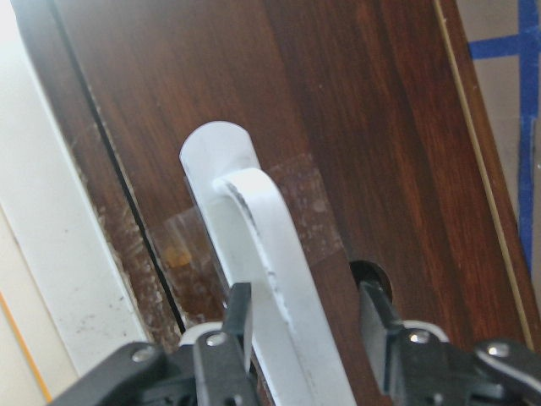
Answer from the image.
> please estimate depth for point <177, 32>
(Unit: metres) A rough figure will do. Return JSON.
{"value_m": 0.16}
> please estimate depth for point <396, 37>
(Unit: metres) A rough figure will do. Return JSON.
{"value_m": 0.20}
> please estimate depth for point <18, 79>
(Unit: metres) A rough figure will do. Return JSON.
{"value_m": 0.14}
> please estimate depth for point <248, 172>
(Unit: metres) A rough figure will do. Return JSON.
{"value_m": 0.14}
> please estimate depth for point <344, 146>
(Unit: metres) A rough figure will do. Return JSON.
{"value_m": 0.19}
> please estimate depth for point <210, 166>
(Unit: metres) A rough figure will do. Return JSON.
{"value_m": 0.15}
